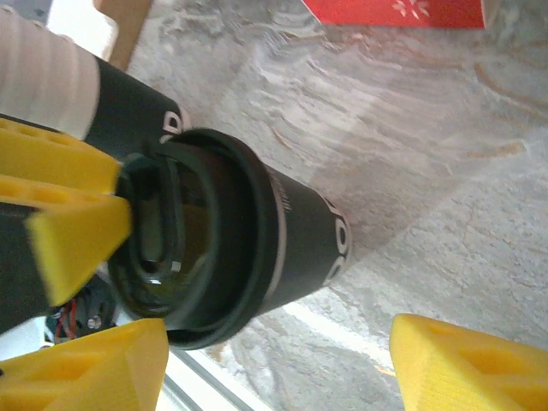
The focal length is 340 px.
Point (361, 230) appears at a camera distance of 8.1 in.
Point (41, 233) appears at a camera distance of 3.9 in.
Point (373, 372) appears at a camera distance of 7.6 in.
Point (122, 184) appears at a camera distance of 5.4 in.
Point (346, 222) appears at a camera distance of 8.1 in.
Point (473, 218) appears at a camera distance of 6.8 in.
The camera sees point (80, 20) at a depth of 16.2 in.
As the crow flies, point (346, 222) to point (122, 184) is 5.1 in.
